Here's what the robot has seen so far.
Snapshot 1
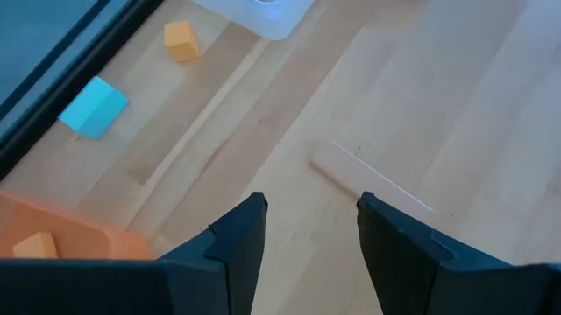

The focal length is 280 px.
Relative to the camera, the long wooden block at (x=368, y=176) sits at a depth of 28.1cm.
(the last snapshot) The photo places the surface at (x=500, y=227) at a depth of 25.9cm.
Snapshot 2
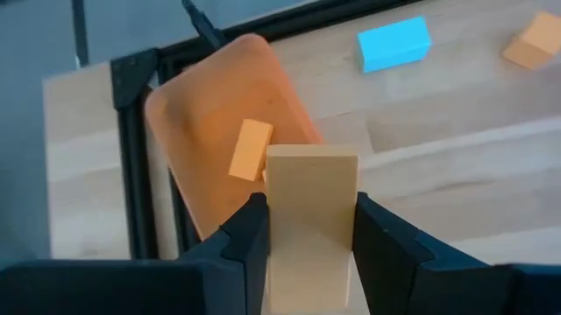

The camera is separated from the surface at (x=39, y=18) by 120.6cm.
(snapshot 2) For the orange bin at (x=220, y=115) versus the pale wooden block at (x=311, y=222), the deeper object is the orange bin.
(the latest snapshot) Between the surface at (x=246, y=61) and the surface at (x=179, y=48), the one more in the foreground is the surface at (x=246, y=61).
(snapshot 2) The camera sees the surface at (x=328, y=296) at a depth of 10.2cm.
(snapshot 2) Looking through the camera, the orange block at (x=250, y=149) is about 28.7cm away.
